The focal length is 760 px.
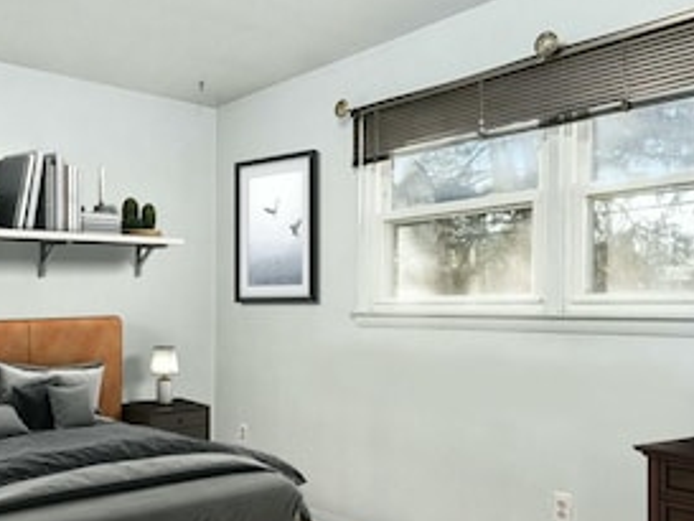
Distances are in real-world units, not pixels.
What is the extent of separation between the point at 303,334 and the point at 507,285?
135 cm

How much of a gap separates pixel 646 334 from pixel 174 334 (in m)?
2.93

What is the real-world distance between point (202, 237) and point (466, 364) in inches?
87.0

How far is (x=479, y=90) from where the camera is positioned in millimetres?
3764

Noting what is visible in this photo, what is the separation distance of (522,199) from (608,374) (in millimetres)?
866

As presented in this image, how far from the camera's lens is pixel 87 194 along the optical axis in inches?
180

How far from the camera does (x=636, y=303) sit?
3225 millimetres

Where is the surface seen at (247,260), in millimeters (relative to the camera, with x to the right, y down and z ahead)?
(-670, 6, 4957)

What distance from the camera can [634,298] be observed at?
3.24 m

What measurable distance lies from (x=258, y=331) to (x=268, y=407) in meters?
0.49

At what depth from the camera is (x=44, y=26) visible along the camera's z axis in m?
3.71

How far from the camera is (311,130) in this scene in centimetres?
462

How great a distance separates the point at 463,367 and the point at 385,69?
1623mm

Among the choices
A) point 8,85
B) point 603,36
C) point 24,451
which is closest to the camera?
point 24,451

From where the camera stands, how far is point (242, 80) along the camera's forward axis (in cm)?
473

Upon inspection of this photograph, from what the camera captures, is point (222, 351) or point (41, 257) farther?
point (222, 351)

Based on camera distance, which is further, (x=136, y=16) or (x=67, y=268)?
(x=67, y=268)

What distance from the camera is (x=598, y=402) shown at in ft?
10.7

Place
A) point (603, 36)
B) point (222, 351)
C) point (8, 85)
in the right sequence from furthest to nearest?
point (222, 351) > point (8, 85) > point (603, 36)

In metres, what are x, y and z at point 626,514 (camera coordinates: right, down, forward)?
(1.06, 1.00, 3.14)

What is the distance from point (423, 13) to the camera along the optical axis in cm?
384

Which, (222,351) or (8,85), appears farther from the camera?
(222,351)

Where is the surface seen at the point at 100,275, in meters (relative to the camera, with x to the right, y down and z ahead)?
(-1.56, 0.10, 4.61)
